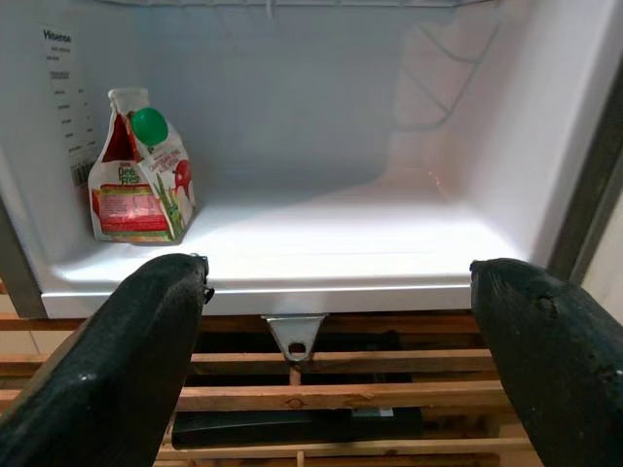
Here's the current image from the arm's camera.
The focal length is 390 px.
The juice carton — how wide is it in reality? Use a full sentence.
The physical width of the juice carton comes out to 8 centimetres.

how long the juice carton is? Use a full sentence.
In real life, the juice carton is about 12 centimetres long.

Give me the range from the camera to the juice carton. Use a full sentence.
The juice carton sits 31 centimetres from the camera.

